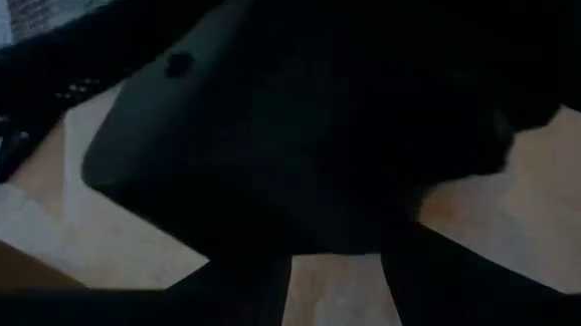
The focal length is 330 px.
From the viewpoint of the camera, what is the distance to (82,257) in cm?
30.4

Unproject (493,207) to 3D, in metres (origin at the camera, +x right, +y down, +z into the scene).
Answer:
(0.127, 0.028, 0.197)

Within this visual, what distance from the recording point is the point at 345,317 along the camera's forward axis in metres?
0.185

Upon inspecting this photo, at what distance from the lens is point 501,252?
0.585ft

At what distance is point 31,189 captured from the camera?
1.415 ft

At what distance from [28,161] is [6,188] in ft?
0.160

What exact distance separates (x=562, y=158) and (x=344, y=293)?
0.543ft

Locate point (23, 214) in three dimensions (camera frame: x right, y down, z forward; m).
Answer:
(-0.316, 0.061, 0.394)

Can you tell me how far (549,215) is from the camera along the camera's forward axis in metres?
0.182

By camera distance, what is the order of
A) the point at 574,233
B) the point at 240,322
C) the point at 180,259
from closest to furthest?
the point at 240,322 < the point at 574,233 < the point at 180,259

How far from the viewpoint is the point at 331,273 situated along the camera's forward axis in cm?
20.7

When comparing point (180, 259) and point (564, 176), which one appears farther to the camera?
point (180, 259)

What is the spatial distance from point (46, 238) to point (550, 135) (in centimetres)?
46.1

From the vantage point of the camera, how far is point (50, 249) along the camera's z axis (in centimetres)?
32.9

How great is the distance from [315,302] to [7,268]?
0.644 feet

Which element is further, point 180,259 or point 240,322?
point 180,259

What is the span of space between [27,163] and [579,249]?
2.089 feet

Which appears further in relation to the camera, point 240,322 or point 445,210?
point 445,210

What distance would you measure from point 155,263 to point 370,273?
0.174 m

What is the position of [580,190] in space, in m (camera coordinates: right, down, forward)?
(0.173, 0.016, 0.185)

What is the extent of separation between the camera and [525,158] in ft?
0.694

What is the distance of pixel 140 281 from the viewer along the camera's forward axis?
0.850 ft

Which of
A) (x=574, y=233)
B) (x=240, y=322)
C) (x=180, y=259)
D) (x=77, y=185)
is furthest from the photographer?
(x=77, y=185)
